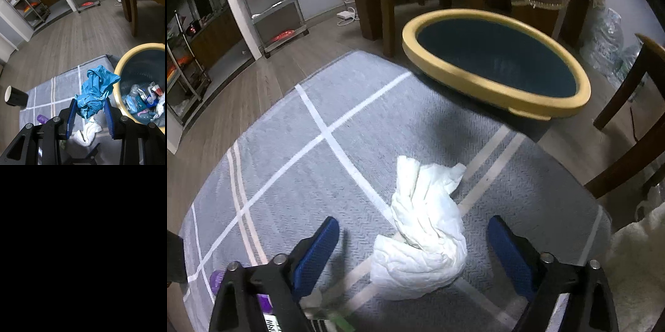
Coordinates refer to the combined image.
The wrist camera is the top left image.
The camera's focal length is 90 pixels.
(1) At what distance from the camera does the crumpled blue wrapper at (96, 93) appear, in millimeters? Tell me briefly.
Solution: In this image, the depth of the crumpled blue wrapper at (96, 93) is roughly 117 mm.
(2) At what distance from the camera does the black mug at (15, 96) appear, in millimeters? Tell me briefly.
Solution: In this image, the depth of the black mug at (15, 96) is roughly 360 mm.
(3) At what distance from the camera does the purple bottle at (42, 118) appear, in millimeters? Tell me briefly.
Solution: In this image, the depth of the purple bottle at (42, 118) is roughly 315 mm.
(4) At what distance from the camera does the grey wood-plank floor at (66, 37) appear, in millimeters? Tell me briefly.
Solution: In this image, the depth of the grey wood-plank floor at (66, 37) is roughly 935 mm.
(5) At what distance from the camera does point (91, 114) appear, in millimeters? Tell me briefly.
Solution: In this image, the depth of point (91, 114) is roughly 119 mm.
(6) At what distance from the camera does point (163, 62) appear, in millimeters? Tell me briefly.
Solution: In this image, the depth of point (163, 62) is roughly 236 mm.
